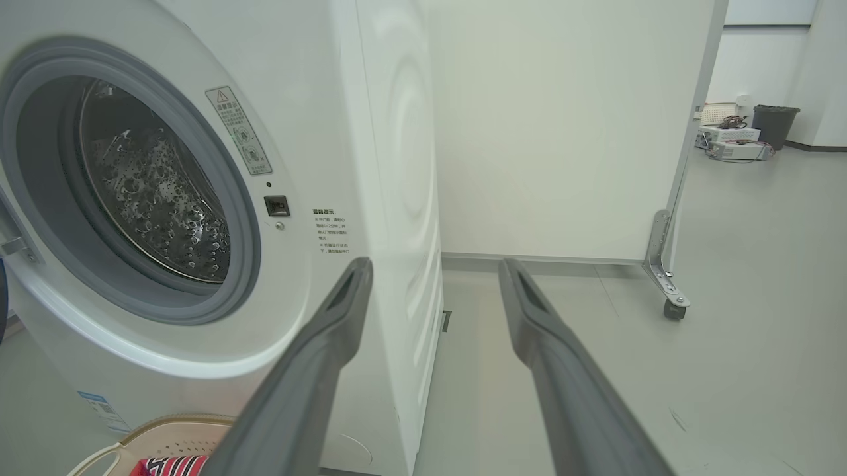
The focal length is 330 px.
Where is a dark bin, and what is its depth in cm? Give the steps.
Position in the image: (774, 124)
Opposite edges: (771, 146), (777, 106)
Size in pixels = sqrt((777 - 771)^2 + (146 - 106)^2) = 40 px
Real size ≈ 26.5 cm
Distance = focal length * real size / size in pixels = 330 * 26.5 / 40 = 218.6 cm
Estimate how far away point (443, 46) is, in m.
0.733
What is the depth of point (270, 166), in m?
0.294
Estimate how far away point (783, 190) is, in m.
1.488
